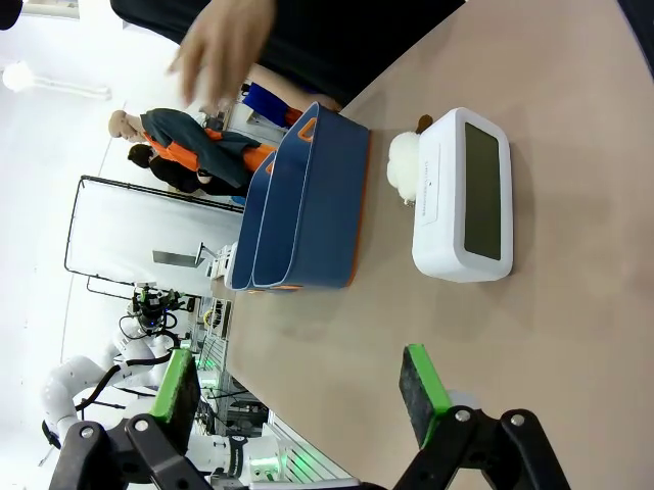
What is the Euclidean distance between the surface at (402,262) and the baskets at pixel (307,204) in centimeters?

approx. 14.8 cm

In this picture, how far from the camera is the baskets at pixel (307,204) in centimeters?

approx. 48.2 cm

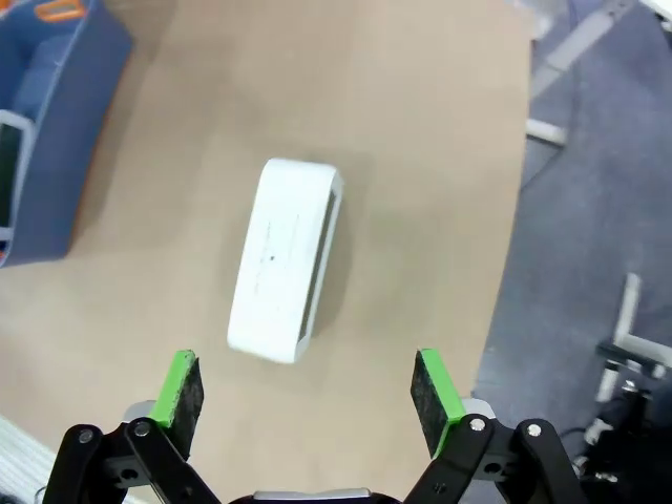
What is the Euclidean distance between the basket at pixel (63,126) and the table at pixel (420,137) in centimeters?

approx. 32.0 cm

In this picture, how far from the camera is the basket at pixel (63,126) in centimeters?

approx. 26.5 cm

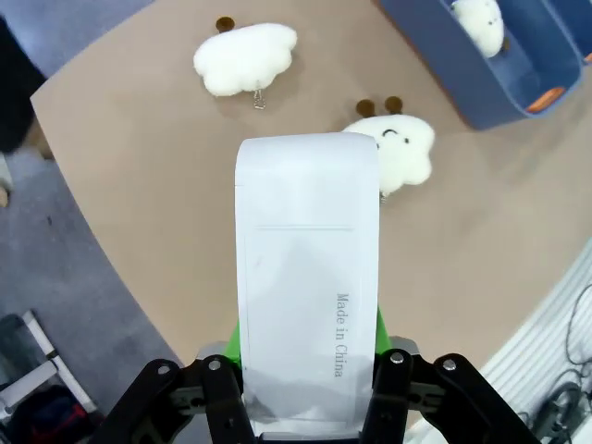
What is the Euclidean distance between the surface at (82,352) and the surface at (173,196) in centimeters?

approx. 119.0 cm

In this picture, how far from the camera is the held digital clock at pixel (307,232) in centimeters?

approx. 10.0 cm

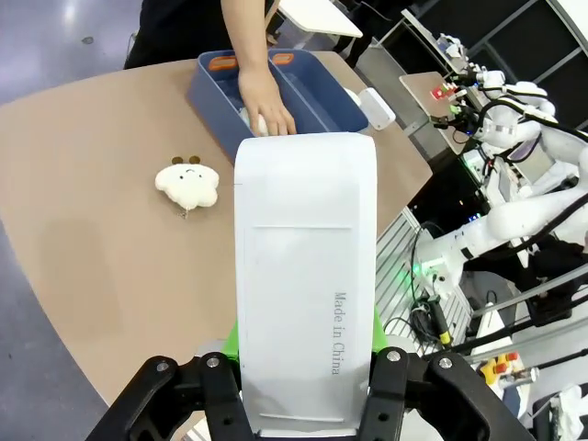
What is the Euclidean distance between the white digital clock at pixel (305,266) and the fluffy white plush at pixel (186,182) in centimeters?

approx. 43.3 cm

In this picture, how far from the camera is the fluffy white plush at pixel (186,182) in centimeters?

approx. 49.1 cm

